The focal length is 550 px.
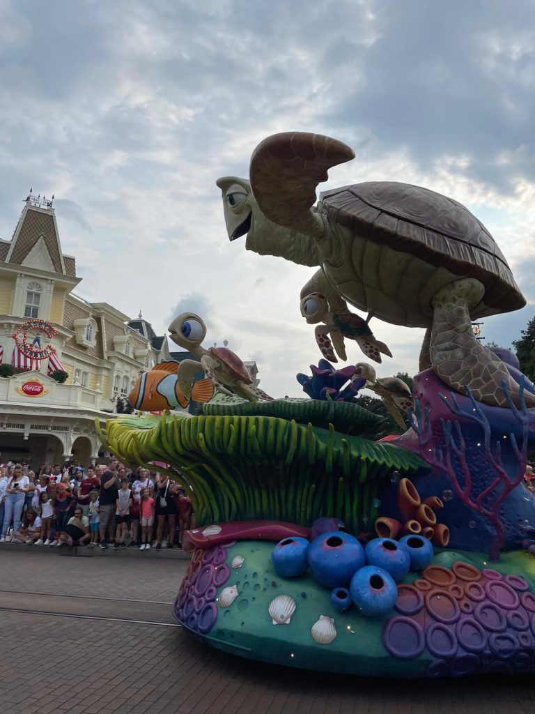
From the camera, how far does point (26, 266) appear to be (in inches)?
1144

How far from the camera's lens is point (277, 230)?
5609mm

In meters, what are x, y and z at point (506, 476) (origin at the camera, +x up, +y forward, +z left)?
(-0.87, 4.02, -1.74)

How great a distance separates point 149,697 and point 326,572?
4.83 feet

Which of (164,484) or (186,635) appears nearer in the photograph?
(186,635)

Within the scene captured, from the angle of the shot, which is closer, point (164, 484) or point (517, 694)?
point (517, 694)

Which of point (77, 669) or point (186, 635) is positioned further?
point (186, 635)

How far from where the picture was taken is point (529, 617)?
3891mm

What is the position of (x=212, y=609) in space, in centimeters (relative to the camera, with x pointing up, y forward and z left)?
(-195, 427, 43)

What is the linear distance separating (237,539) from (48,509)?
8.77 meters

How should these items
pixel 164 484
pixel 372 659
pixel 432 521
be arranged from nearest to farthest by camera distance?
pixel 372 659 → pixel 432 521 → pixel 164 484

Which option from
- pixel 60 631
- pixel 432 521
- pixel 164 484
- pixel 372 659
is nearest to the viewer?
pixel 372 659

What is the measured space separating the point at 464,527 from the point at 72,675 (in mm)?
3268

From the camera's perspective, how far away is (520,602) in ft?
13.0

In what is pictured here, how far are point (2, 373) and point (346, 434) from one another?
25396 millimetres

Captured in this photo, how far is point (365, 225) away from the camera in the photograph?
15.9 feet

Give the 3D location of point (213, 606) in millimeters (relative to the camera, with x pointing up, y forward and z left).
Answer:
(-1928, 4270, 418)

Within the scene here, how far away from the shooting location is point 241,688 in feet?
12.8

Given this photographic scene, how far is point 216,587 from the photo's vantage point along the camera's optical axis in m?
4.36

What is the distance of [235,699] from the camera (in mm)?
3725

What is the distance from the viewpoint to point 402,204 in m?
4.96

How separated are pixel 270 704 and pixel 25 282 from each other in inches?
1147

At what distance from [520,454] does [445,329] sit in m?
1.30
